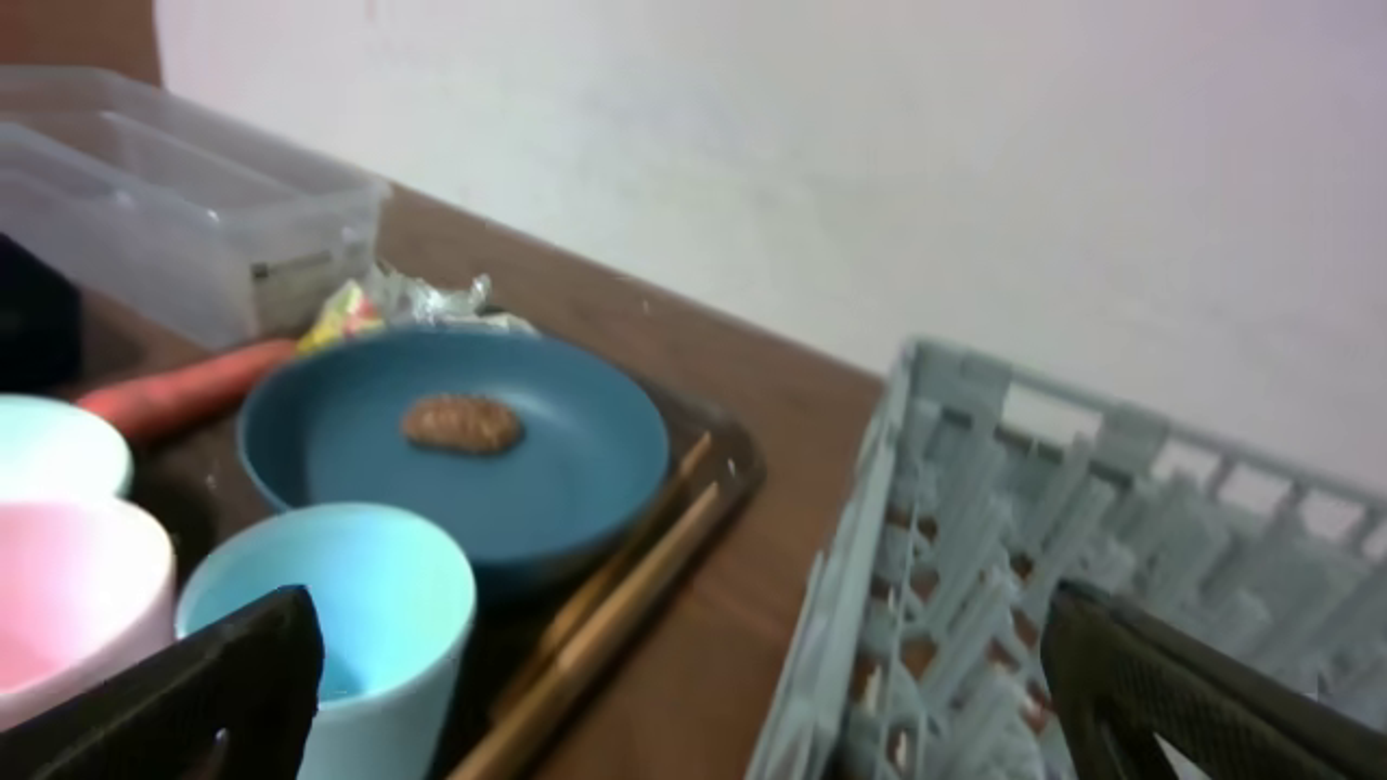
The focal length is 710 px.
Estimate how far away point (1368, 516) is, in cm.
39.2
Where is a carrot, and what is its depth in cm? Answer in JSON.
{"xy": [157, 404], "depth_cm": 34.5}
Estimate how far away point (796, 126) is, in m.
0.581
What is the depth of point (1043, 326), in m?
0.554
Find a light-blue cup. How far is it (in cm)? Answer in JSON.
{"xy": [378, 562], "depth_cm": 23.5}
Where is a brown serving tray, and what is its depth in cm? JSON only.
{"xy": [196, 488], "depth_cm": 33.5}
